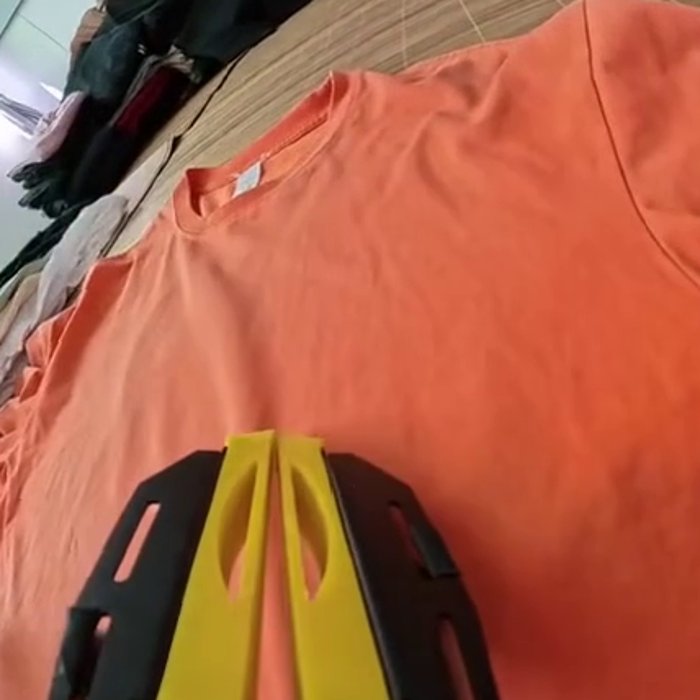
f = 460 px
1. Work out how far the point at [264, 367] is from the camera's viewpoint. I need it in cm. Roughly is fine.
24 centimetres.
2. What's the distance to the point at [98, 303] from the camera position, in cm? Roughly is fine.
49 centimetres.
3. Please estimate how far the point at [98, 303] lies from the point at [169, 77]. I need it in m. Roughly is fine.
1.39 metres.
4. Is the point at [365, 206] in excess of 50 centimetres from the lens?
Nope.
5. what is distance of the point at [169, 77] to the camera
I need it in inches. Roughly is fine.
58 inches.
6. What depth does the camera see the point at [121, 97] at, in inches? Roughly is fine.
54 inches.
